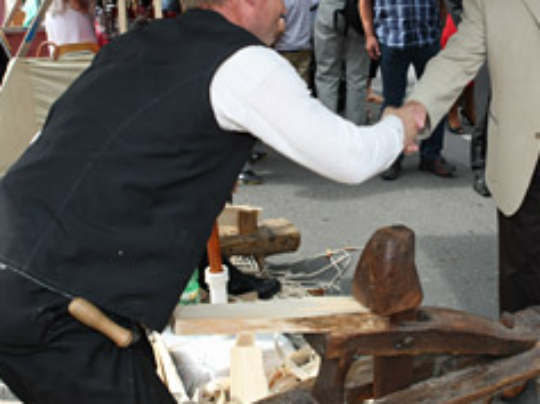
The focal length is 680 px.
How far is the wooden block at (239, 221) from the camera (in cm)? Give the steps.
Opposite edges: (217, 219), (260, 219)
True size ≈ 23.8 cm
Size in the image = 260 − 217 = 43 px
Depth = focal length × true size ÷ size in the image = 680 × 23.8 ÷ 43 = 376.4 cm
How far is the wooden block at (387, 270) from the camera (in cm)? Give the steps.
Opposite edges: (389, 225), (389, 317)
True size ≈ 22.4 cm
Size in the image = 317 − 225 = 92 px
Depth = focal length × true size ÷ size in the image = 680 × 22.4 ÷ 92 = 165.6 cm
